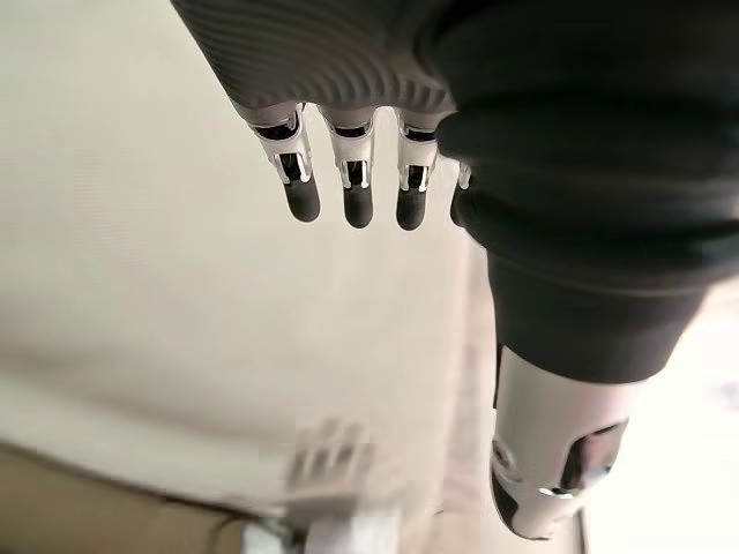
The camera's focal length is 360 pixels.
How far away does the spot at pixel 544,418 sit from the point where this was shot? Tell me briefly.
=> Relative to the camera, the spot at pixel 544,418 sits at a depth of 6.3 centimetres.
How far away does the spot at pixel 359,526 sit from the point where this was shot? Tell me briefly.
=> Relative to the camera, the spot at pixel 359,526 sits at a depth of 38.5 centimetres.
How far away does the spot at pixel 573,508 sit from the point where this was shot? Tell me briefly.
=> Relative to the camera, the spot at pixel 573,508 sits at a depth of 7.1 centimetres.
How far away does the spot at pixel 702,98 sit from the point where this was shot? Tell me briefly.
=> Relative to the camera, the spot at pixel 702,98 sits at a depth of 3.9 centimetres.
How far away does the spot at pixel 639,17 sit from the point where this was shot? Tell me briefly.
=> Relative to the camera, the spot at pixel 639,17 sits at a depth of 3.7 centimetres.
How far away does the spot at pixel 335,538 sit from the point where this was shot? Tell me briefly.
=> Relative to the camera, the spot at pixel 335,538 sits at a depth of 37.8 centimetres.
